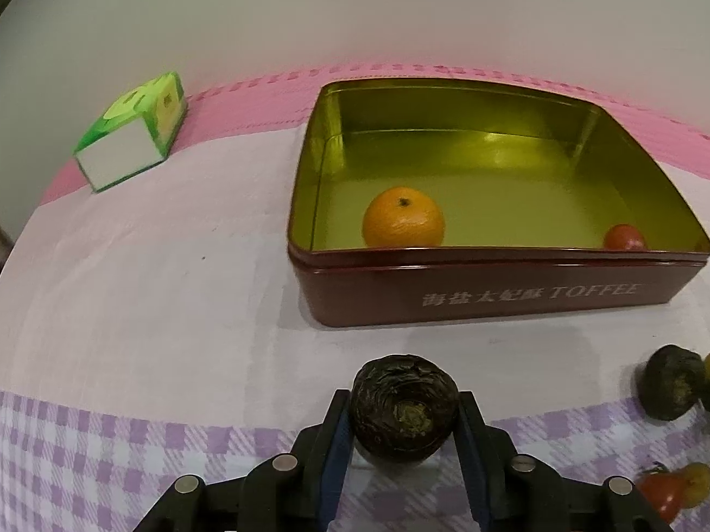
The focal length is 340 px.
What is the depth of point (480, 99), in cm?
22.4
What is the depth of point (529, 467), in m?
0.075
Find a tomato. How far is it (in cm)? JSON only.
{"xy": [625, 238], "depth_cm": 16.3}
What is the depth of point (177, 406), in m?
0.132
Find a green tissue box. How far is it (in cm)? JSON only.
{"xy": [160, 113], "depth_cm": 22.0}
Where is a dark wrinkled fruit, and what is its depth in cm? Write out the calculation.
Position in the image: (401, 399)
Edge pixels: (349, 408), (456, 408)
Size in pixels = 456 - 349 = 107 px
Actual size ≈ 3.6 cm
Distance = focal length · actual size / size in pixels = 340 · 3.6 / 107 = 11.4 cm
